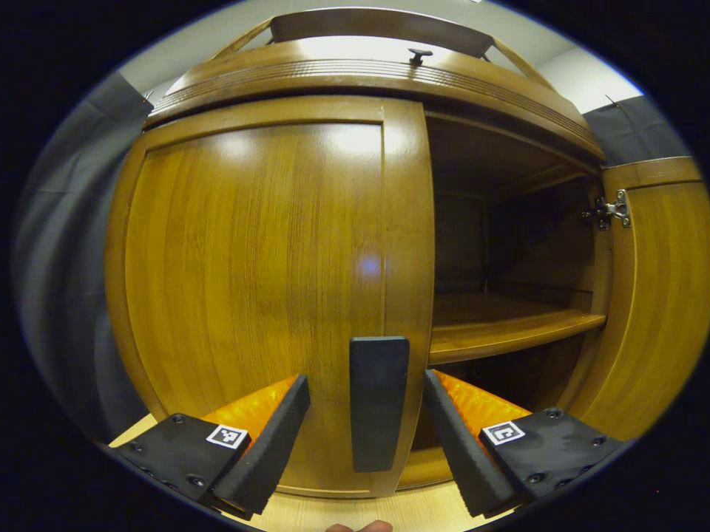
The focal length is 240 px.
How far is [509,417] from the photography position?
0.225 feet

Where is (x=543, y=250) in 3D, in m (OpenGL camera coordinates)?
(0.311, 0.030, -0.298)

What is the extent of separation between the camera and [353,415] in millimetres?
116

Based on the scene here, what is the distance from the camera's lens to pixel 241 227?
0.14 m

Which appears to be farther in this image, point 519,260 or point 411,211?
point 519,260

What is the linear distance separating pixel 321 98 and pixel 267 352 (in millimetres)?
211

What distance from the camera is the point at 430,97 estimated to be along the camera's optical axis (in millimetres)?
141

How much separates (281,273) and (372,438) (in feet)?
0.45

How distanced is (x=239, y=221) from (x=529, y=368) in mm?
478

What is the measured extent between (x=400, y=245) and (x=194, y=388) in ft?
0.67

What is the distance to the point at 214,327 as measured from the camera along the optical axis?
136mm

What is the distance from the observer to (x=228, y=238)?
0.445 feet

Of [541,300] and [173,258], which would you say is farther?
[541,300]

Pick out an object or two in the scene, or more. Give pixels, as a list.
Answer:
- metal hinge (606, 213)

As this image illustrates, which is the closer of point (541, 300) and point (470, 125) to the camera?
point (470, 125)

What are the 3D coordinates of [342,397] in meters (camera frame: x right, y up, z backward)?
(-0.009, -0.103, -0.140)

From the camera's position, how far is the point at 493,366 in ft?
1.35

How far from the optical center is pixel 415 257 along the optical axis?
142 millimetres
